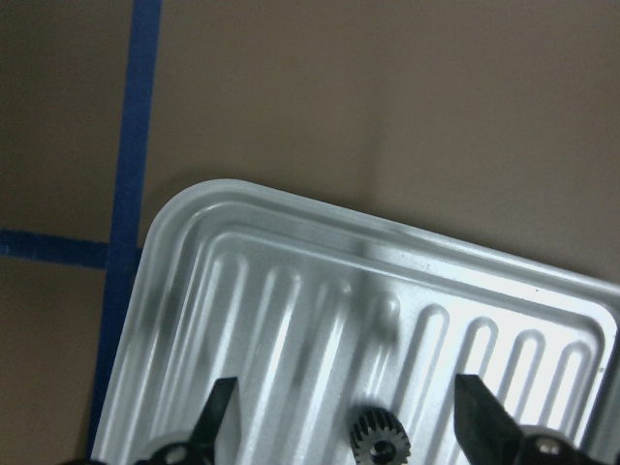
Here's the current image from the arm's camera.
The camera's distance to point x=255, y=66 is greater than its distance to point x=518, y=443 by 6.1 cm.
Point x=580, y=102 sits 17.6 cm from the camera.
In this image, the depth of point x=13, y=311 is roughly 16.9 cm.
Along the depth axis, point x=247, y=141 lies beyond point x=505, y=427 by 5.5 cm.
